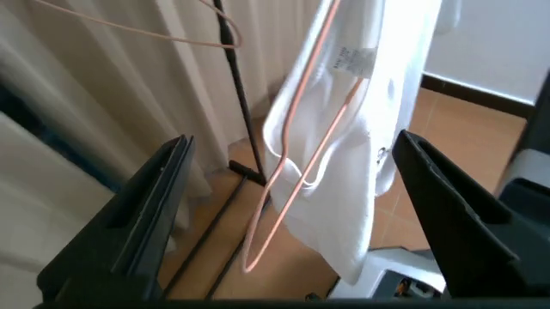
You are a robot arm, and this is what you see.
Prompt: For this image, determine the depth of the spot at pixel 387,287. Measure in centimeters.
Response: 89.6 centimeters.

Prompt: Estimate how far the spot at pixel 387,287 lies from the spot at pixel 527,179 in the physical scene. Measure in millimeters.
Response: 682 millimeters.

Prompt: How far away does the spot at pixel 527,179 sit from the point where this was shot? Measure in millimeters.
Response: 344 millimeters.

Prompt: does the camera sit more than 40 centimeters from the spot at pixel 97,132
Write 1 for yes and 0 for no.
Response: 1

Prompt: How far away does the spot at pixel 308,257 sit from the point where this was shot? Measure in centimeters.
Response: 115.2 centimeters.

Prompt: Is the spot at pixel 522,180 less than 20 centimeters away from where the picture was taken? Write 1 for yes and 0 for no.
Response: 0

